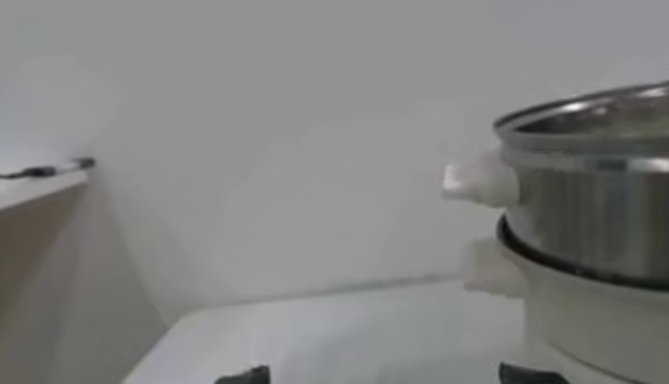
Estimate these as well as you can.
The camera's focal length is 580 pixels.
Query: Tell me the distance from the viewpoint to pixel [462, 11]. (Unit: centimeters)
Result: 65.6 centimeters
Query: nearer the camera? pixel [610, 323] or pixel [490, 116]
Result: Pixel [610, 323]
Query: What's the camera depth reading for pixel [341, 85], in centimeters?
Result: 69.1 centimeters
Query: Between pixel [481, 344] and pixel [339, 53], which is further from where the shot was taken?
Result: Pixel [339, 53]
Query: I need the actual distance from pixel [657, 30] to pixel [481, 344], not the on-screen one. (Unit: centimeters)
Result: 39.8 centimeters
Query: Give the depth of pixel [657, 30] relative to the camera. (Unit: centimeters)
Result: 63.1 centimeters
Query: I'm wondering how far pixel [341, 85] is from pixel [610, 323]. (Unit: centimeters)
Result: 47.6 centimeters
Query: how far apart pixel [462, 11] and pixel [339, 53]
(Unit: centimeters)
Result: 14.6 centimeters
